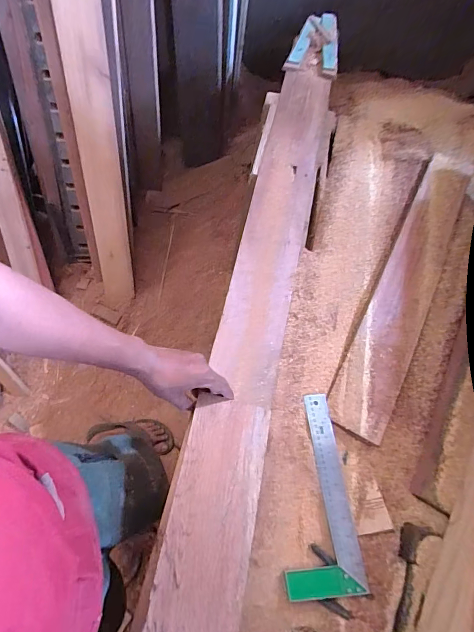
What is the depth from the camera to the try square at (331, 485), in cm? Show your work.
Edge pixels: (303, 397), (340, 599)
Real size parallel to the image plane ~ 34.6 cm
Apparent size = sqrt((340 - 303)**2 + (599 - 397)**2) = 205 px
Focal length ~ 380 px
Depth = focal length * real size / apparent size = 380 * 34.6 / 205 = 64.1 cm
